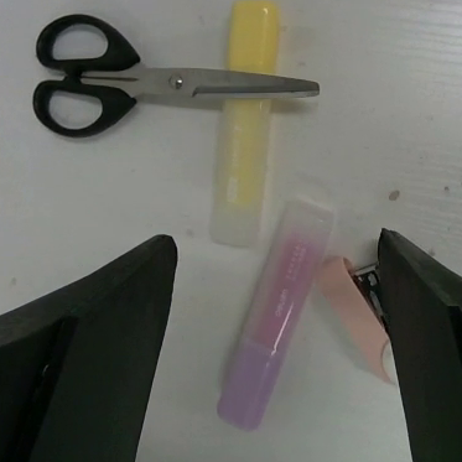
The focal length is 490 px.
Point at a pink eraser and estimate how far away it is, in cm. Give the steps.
Pixel: (336, 285)
Edge pixels: (327, 262), (389, 382)
Apparent span = √((389 − 327)² + (382 − 262)²) = 135 px
Physical span ≈ 6.6 cm
Depth = focal length × physical span / apparent span = 490 × 6.6 / 135 = 24.0 cm
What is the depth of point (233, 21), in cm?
23.3
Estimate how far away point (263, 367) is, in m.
0.24
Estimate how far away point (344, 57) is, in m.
0.24
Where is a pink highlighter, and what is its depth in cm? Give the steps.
Pixel: (304, 232)
Edge pixels: (237, 427), (313, 204)
Apparent span = √((313 − 237)² + (427 − 204)²) = 236 px
Physical span ≈ 12.2 cm
Depth = focal length × physical span / apparent span = 490 × 12.2 / 236 = 25.3 cm
